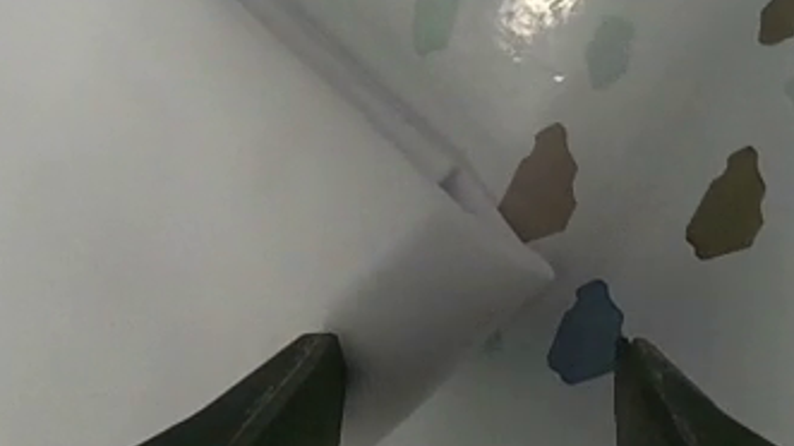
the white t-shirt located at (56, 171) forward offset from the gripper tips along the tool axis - 2.4 centimeters
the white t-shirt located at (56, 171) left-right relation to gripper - left
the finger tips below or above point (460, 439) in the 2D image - above
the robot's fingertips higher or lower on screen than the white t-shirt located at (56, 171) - lower
